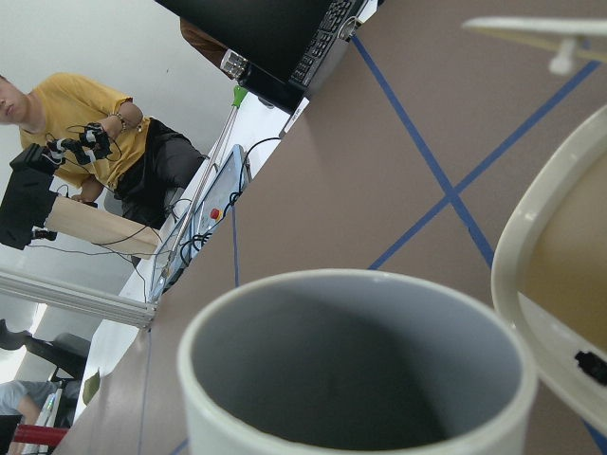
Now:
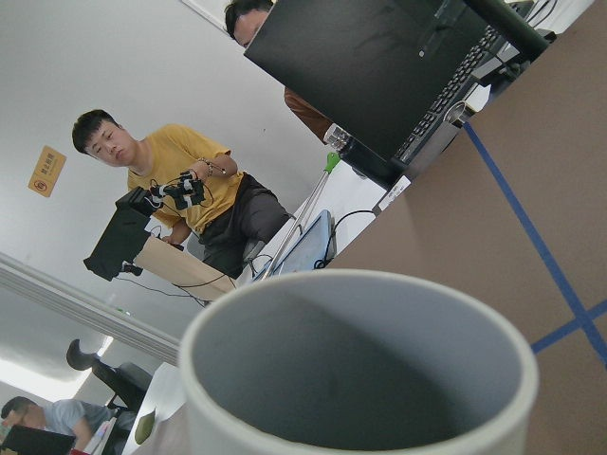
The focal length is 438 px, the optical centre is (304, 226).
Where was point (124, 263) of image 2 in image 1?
[35, 229]
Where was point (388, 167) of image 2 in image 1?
[288, 90]
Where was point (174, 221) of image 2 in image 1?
[82, 178]
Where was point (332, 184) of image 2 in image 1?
[241, 118]
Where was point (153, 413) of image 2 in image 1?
[97, 374]
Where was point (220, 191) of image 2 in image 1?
[127, 142]
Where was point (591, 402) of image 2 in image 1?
[459, 261]
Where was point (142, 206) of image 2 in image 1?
[41, 164]
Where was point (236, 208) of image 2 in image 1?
[148, 156]
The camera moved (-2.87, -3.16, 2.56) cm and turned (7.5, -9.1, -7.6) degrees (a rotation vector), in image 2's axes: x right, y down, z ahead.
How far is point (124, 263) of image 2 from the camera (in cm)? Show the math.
Match in image 1: (35, 229)
Lens distortion: small
Without the rotation = (35, 229) rotated by (-7.5, 9.1, 7.6) degrees = (120, 255)
Parallax in y = 255 - 263 = -8 px, too small to triangulate
Depth by eye ~ 176.3 cm
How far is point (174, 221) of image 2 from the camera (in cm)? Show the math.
Match in image 1: (82, 178)
Lens distortion: small
Without the rotation = (82, 178) rotated by (-7.5, 9.1, 7.6) degrees = (169, 214)
Parallax in y = 214 - 221 = -7 px, too small to triangulate
Depth by eye ~ 215.6 cm
